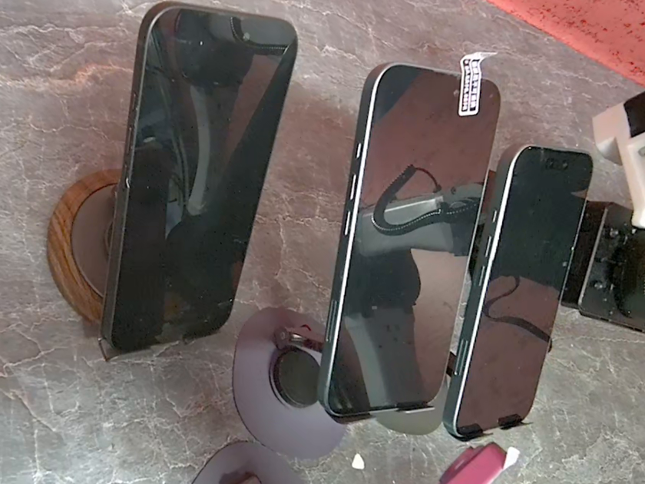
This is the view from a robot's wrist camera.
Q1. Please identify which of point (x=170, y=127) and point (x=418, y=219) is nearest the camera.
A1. It's point (x=170, y=127).

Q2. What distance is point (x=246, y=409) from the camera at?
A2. About 293 mm.

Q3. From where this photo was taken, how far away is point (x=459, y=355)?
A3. Roughly 298 mm.

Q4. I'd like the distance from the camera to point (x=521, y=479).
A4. Looks like 409 mm.

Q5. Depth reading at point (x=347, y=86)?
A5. I'd say 456 mm.

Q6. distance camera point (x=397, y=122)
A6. I'd say 233 mm.

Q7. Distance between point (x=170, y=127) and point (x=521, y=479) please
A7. 347 mm or so.

